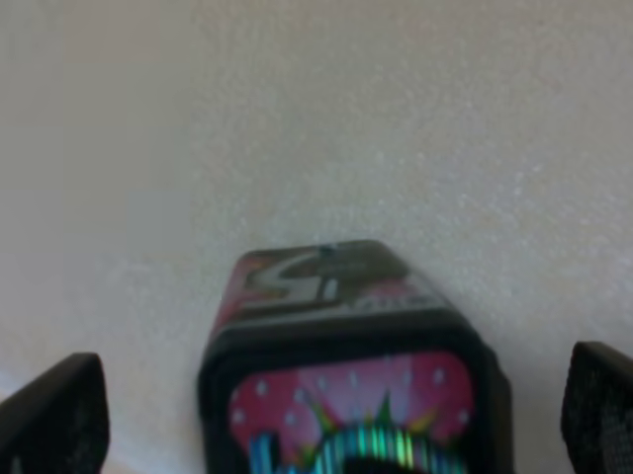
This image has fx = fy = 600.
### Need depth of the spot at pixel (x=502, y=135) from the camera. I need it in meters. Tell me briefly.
The depth of the spot at pixel (x=502, y=135) is 0.161 m.

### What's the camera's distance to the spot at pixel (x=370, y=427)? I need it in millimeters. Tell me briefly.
The depth of the spot at pixel (x=370, y=427) is 81 mm.

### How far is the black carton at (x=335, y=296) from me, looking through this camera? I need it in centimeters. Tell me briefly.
From the viewpoint of this photo, the black carton at (x=335, y=296) is 10.2 cm away.

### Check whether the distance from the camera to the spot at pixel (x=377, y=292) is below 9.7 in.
Yes

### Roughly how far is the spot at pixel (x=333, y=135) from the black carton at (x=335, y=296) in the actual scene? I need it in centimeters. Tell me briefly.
Going straight from the spot at pixel (x=333, y=135) to the black carton at (x=335, y=296) covers 6.6 cm.

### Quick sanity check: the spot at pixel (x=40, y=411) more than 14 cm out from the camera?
No

